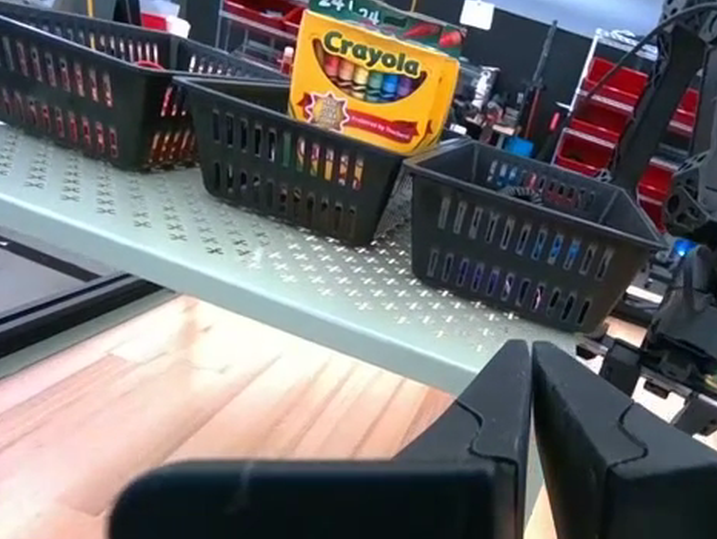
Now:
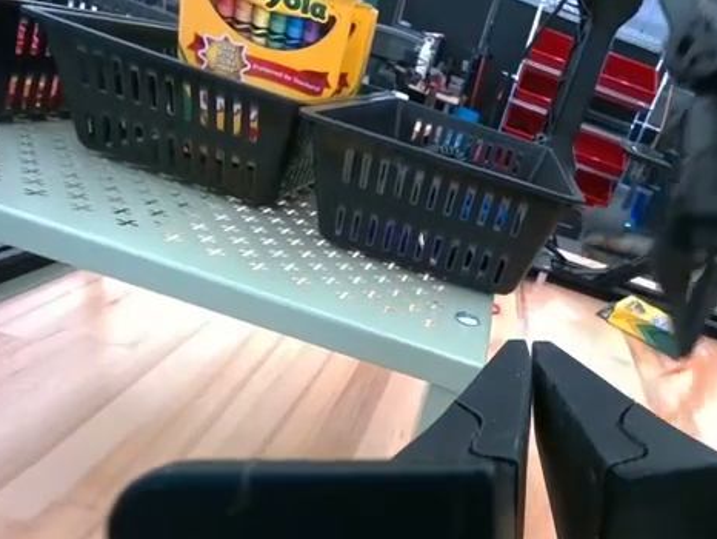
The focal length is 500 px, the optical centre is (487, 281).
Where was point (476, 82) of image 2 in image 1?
[530, 113]
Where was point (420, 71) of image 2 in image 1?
[477, 104]
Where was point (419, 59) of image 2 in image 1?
[476, 93]
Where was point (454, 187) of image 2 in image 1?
[543, 233]
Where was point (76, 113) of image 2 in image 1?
[205, 164]
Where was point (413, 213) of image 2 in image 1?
[502, 256]
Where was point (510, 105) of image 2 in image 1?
[564, 135]
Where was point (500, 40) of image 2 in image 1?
[554, 72]
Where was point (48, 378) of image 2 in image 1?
[155, 397]
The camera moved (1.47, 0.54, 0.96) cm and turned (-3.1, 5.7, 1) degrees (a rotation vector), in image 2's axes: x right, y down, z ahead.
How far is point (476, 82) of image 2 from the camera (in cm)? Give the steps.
Match in image 1: (530, 113)
Lens distortion: small
Corrected for the turn = (530, 113) rotated by (3.1, -5.7, -1) degrees = (477, 83)
Shift in x = 477 - 476 = 1 px, too small to triangulate
Depth ≈ 361.9 cm
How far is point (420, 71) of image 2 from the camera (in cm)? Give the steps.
Match in image 1: (477, 104)
Lens distortion: small
Corrected for the turn = (477, 104) rotated by (3.1, -5.7, -1) degrees = (423, 72)
Shift in x = 423 - 420 = 3 px, too small to triangulate
Depth ≈ 288.8 cm
